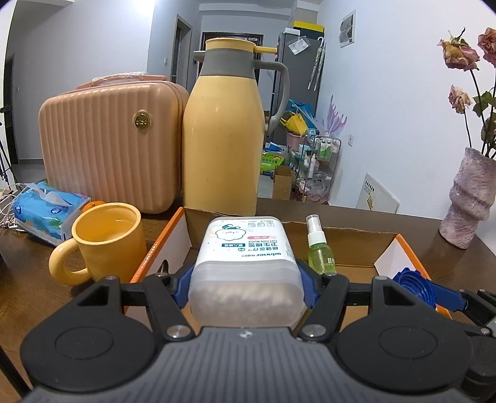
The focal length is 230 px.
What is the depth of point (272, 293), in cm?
11.1
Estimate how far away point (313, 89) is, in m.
2.523
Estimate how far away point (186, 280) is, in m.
0.114
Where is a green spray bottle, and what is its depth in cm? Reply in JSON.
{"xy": [321, 256], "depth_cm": 26.1}
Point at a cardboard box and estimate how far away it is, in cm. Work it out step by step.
Position in the image: (283, 174)
Endpoints: (273, 181), (292, 183)
Size in pixels = √((292 - 273)² + (183 - 181)²) = 19 px
Physical size ≈ 17.0 cm
Distance from the camera = focal length · physical size / size in pixels = 230 · 17.0 / 19 = 205.8 cm
